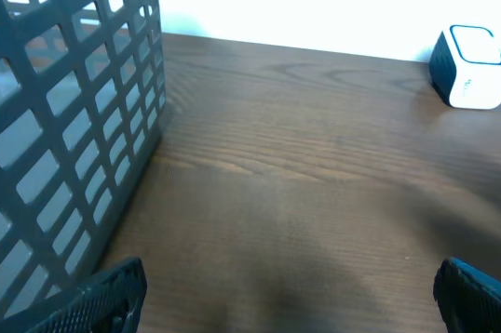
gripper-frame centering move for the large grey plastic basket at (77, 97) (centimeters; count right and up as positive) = (-12, 3)
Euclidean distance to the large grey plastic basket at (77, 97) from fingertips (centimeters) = 16
